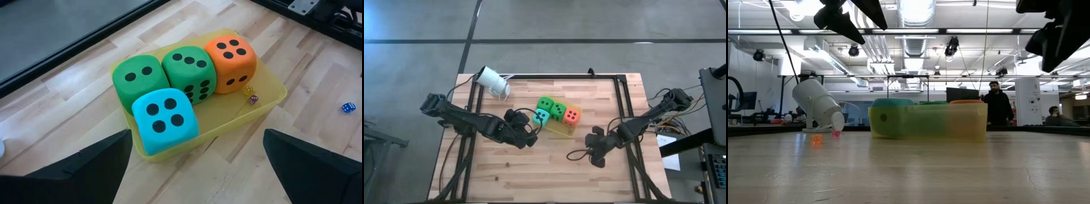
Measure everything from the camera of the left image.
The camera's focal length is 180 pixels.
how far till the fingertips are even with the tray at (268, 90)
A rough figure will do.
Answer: 26 centimeters.
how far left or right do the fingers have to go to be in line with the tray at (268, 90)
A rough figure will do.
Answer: Right by 16 centimeters.
